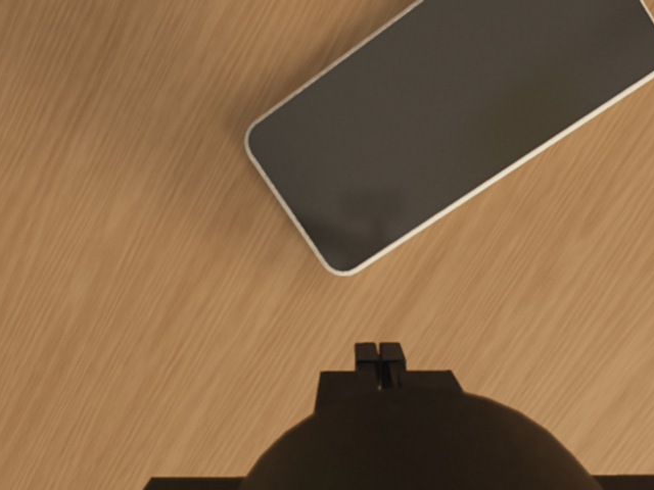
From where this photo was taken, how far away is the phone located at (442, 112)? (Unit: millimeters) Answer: 147 millimeters
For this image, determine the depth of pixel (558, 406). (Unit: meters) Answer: 0.161 meters
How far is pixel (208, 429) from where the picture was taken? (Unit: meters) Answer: 0.183 meters
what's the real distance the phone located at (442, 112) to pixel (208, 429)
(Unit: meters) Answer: 0.180 meters
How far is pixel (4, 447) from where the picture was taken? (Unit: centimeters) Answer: 19.7 centimeters
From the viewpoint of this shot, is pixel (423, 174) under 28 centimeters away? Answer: yes
